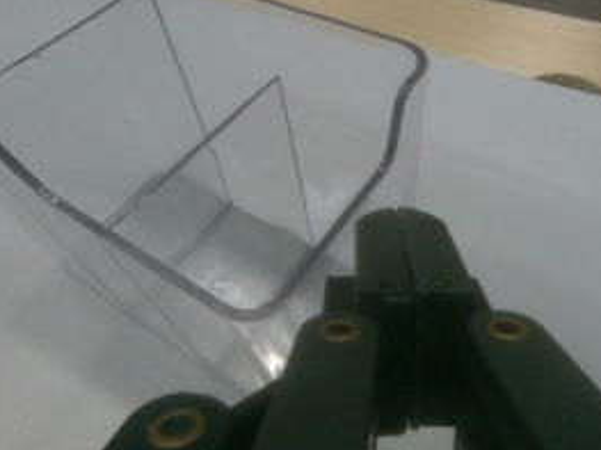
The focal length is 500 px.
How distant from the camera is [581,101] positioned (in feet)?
0.73

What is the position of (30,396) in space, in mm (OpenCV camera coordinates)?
(-89, 57, 176)

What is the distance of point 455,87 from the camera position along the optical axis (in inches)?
9.43

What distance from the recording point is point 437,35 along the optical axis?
0.993 ft

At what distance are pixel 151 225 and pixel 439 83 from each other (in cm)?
15.2

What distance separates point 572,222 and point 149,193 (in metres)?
0.17

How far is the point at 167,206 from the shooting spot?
0.20m

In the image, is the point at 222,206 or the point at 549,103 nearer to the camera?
the point at 222,206

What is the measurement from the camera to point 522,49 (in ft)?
0.94

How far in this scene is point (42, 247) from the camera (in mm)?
213

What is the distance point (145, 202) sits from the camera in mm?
209

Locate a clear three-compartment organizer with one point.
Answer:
[165, 170]

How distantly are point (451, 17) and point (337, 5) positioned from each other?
78 millimetres

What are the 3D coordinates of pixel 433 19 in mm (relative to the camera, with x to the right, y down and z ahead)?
(86, -134, 313)

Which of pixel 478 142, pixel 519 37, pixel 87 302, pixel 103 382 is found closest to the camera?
pixel 103 382

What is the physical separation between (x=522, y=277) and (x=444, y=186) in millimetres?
51

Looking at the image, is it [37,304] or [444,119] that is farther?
[444,119]

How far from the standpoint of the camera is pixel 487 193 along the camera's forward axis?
19.9 centimetres
